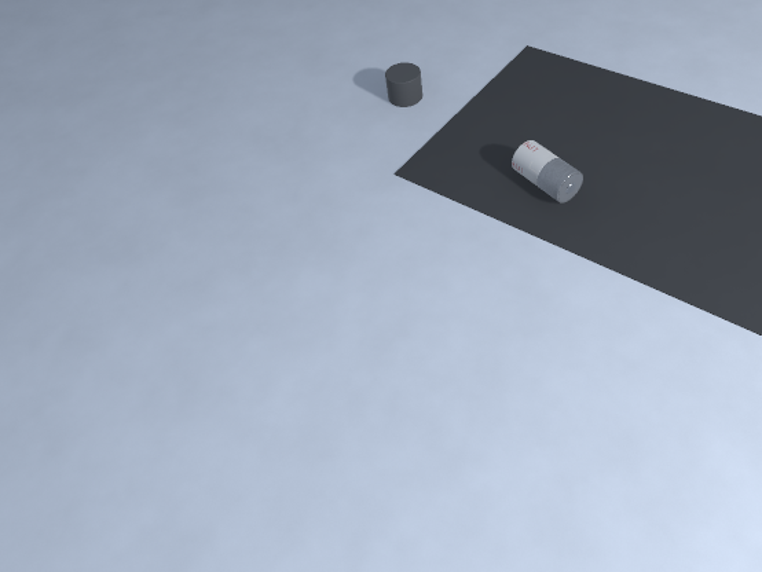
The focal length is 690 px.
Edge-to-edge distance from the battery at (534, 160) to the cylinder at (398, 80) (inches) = 6.1
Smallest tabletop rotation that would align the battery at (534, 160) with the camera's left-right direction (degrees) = 55
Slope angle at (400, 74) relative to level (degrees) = 1
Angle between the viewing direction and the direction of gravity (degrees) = 39
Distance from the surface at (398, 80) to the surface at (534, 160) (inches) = 7.5
